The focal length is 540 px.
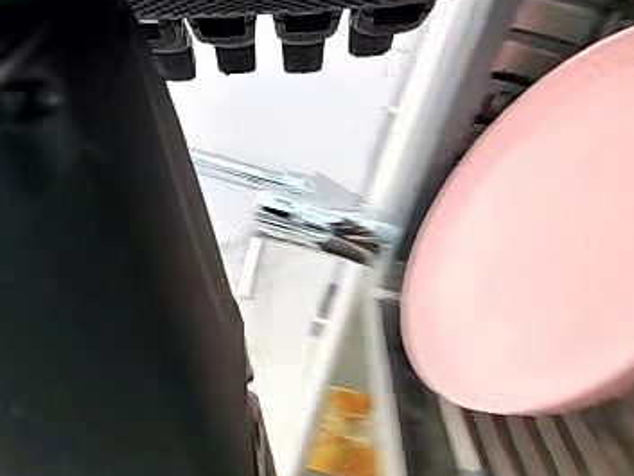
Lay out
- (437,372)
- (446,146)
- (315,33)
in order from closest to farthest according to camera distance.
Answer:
(315,33), (437,372), (446,146)

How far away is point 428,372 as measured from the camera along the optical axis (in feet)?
0.876

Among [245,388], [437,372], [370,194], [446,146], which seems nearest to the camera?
[245,388]

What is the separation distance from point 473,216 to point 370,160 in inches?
9.17

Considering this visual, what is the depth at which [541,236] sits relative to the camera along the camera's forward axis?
27.3 centimetres

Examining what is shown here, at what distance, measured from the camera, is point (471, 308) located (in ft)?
0.925

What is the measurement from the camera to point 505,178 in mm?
313

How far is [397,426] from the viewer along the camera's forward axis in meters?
0.326

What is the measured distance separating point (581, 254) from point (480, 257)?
2.51 inches

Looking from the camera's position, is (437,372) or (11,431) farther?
(437,372)

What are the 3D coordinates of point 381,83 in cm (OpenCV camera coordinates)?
(6.1, -14.6, 50.6)

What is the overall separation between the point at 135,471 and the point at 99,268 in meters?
0.026

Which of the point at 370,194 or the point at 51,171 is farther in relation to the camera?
the point at 370,194

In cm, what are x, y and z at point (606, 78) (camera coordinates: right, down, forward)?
(13.6, -7.6, 26.5)

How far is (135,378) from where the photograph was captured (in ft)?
0.192

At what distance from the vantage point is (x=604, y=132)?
0.846 feet

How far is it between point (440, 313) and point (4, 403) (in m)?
0.257

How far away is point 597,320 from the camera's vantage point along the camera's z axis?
0.213m

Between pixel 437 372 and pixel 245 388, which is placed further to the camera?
pixel 437 372

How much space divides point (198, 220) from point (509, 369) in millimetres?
198

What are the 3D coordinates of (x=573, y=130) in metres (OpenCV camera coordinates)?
(0.126, -0.054, 0.278)

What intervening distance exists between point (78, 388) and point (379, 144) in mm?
498

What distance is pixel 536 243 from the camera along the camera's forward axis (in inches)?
10.76
